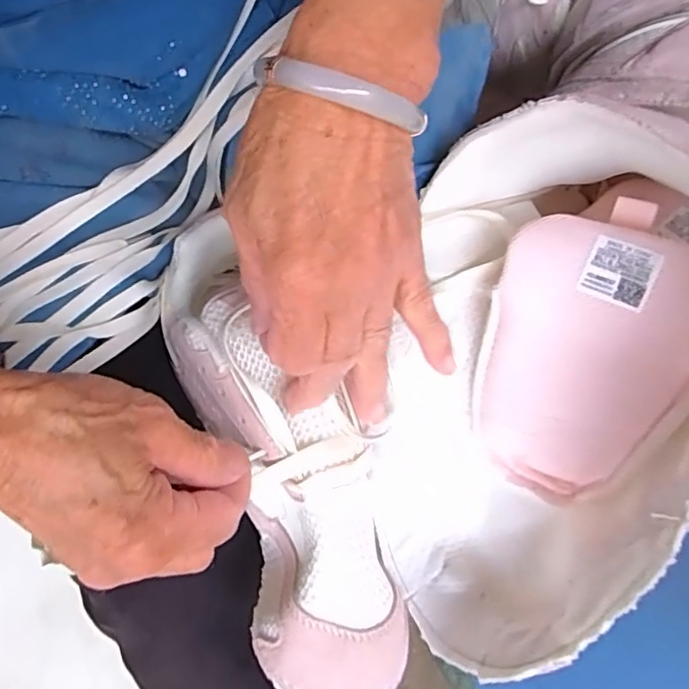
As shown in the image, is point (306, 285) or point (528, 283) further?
point (528, 283)

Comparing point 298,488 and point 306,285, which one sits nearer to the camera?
point 306,285

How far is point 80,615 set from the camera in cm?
63.3

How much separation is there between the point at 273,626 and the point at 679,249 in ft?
0.76

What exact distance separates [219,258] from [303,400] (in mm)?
162

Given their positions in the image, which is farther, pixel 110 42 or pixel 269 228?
pixel 110 42

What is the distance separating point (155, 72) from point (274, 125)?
0.421 ft

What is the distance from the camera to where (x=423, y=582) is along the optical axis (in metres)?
0.30

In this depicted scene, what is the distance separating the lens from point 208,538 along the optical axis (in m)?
0.24

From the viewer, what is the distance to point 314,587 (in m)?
0.27

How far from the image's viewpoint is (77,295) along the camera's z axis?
28.5cm

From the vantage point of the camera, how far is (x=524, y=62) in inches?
17.40

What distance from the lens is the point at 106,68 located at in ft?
0.88

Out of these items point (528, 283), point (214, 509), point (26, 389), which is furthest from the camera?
point (528, 283)

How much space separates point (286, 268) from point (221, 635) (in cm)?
22.3

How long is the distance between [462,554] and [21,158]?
0.28 m

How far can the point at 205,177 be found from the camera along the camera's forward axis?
349 mm

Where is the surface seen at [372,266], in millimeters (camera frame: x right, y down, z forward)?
(9, -29, 217)

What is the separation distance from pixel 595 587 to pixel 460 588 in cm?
7.0

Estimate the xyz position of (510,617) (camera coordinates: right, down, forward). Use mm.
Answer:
(65, 109, 278)

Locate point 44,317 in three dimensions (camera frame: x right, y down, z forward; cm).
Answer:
(-14.7, -1.4, 27.9)

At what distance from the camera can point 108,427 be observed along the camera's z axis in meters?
0.21

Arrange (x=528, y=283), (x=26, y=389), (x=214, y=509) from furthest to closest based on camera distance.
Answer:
1. (x=528, y=283)
2. (x=214, y=509)
3. (x=26, y=389)
